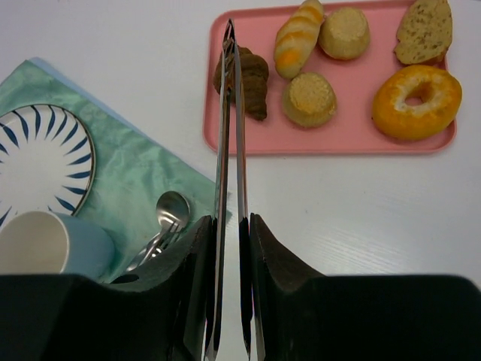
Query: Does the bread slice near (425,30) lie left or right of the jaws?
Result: right
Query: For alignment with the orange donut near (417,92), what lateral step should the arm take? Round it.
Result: right by 9 in
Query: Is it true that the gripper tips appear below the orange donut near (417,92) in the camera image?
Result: yes
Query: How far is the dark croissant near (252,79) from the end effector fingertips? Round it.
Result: around 10 in
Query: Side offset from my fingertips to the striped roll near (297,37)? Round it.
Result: right by 3 in
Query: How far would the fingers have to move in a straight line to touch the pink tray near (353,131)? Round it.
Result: around 11 in
